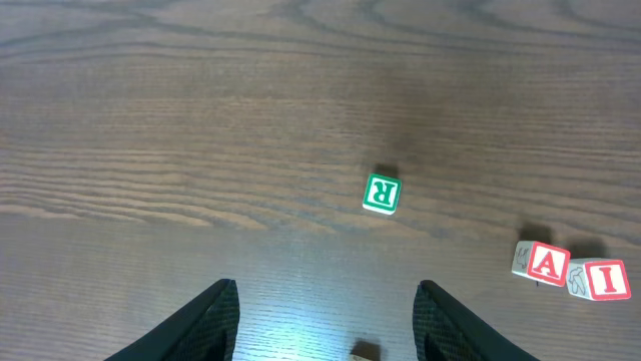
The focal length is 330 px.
**Question:** Set the gripper width for the green block: how wide is it?
**Answer:** roughly 1 inch

